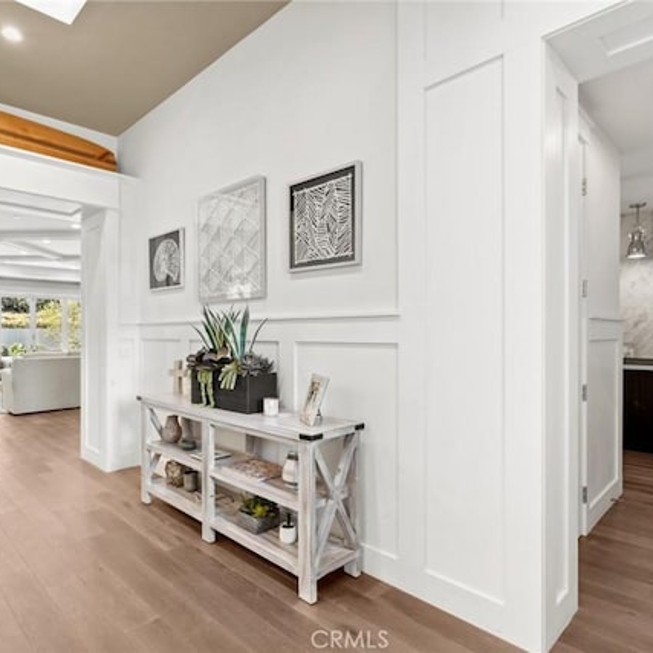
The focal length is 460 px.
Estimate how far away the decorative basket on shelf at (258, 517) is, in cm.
233.8
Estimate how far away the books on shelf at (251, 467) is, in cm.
243.1
